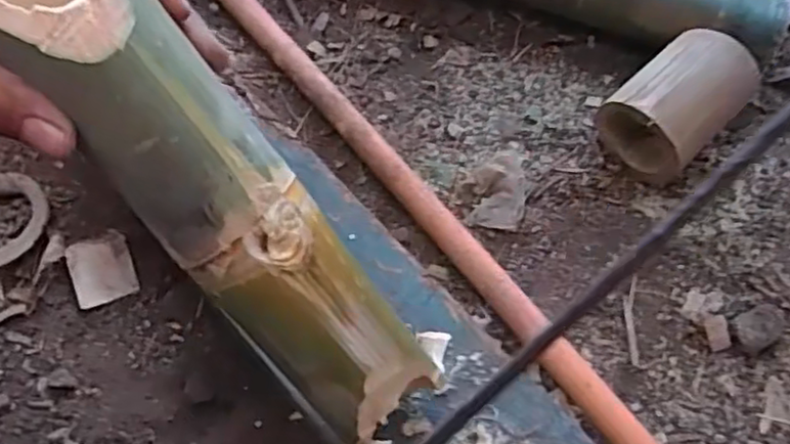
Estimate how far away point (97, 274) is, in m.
0.454
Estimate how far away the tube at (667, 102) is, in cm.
47.9
